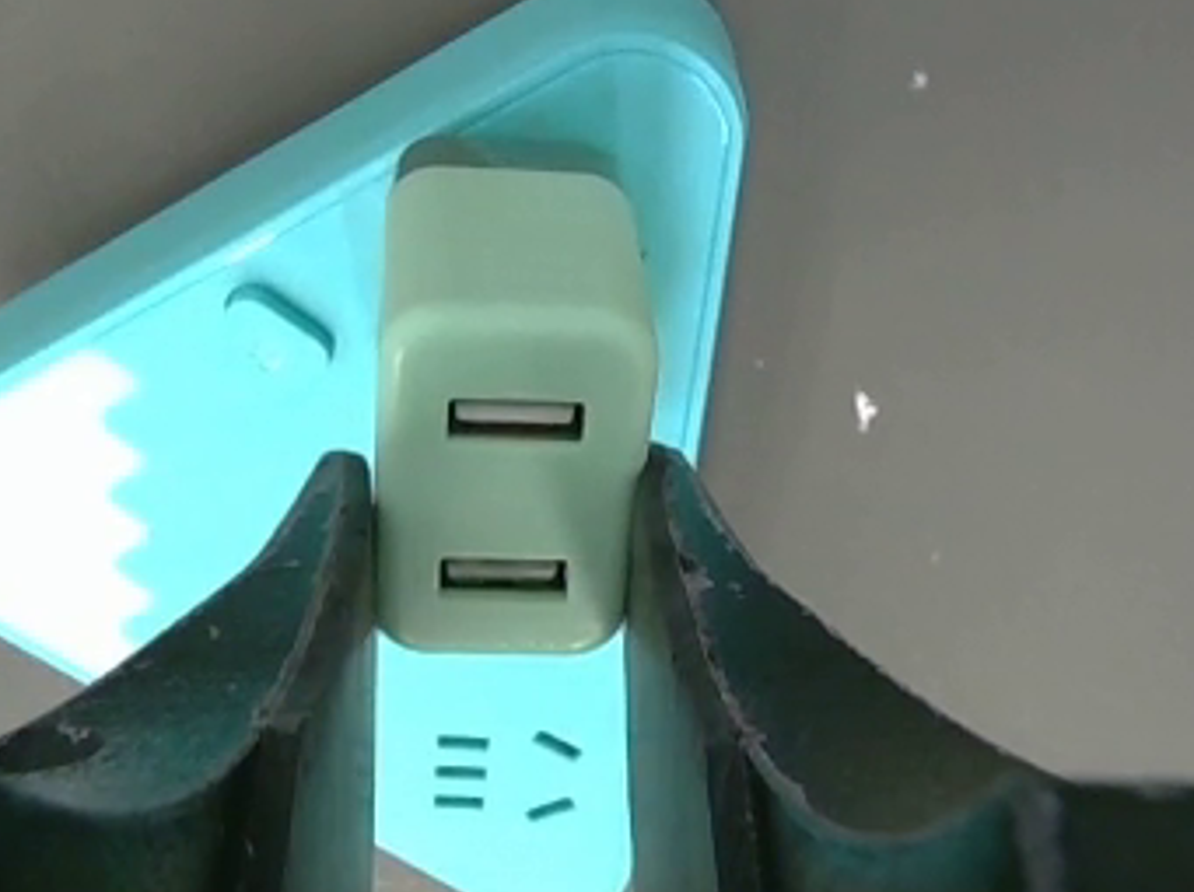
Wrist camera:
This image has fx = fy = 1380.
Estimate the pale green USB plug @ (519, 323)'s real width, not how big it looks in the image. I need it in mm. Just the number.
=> 25
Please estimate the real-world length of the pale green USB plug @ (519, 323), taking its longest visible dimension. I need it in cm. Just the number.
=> 4.9
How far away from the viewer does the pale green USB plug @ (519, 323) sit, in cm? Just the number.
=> 12.3
